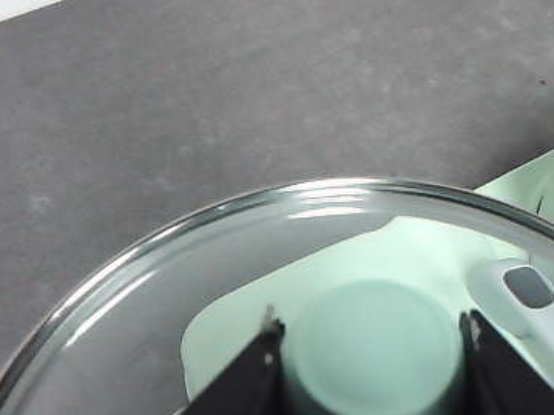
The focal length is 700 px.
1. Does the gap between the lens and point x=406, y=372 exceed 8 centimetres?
Yes
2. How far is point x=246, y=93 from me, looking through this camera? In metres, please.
0.539
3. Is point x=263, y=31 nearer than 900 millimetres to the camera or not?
Yes
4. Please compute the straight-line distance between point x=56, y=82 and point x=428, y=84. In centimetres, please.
28.5
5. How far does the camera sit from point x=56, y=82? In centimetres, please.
56.3
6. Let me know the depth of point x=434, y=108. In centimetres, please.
51.3
